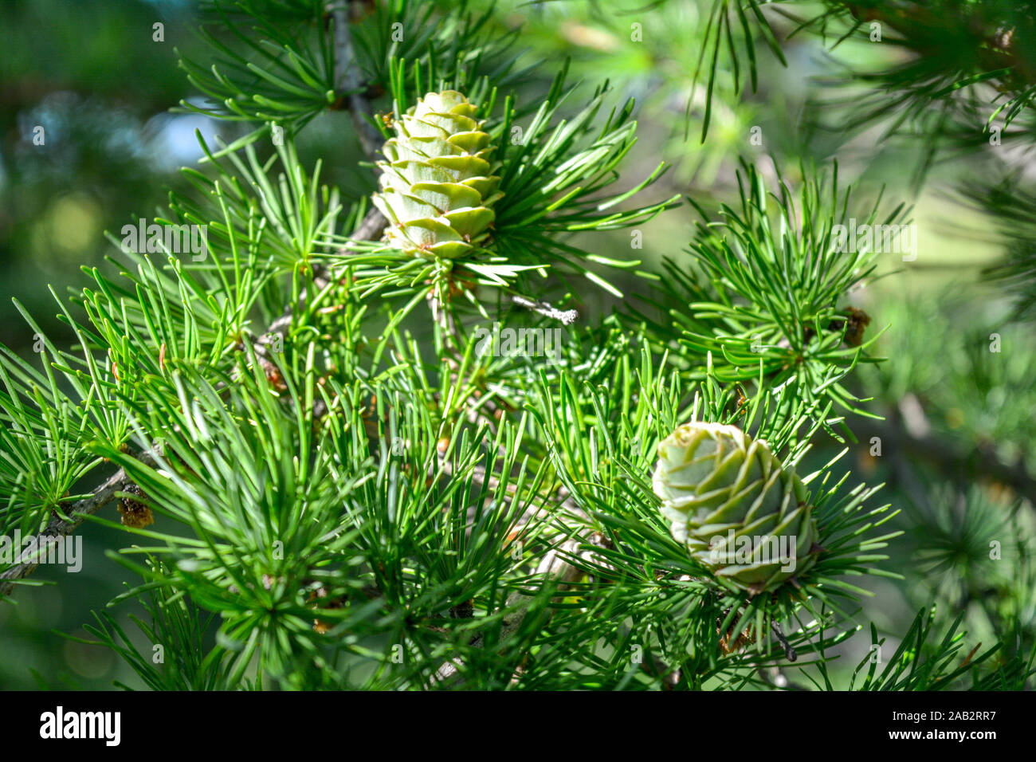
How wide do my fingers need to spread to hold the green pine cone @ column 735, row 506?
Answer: 21 millimeters
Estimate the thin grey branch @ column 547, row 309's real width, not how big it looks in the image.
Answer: 3 millimeters
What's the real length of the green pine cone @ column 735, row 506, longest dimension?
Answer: 32 millimeters
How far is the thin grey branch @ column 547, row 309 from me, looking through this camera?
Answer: 177 millimeters
